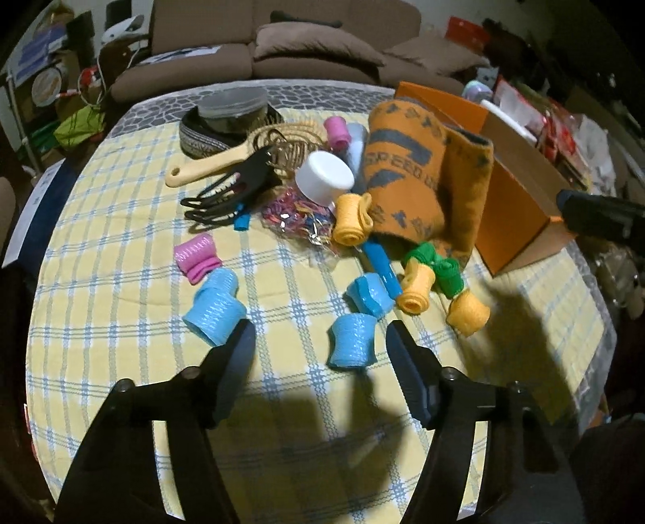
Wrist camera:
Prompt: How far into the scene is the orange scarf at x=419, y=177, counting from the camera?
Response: 0.188 meters

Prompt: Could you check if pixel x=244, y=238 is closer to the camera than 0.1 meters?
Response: Nope

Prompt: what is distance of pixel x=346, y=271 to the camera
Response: 0.194 meters

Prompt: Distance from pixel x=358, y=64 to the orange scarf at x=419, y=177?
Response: 0.993 meters

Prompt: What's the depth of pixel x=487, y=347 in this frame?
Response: 0.169 meters

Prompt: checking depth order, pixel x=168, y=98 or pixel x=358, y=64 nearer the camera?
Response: Pixel x=168, y=98

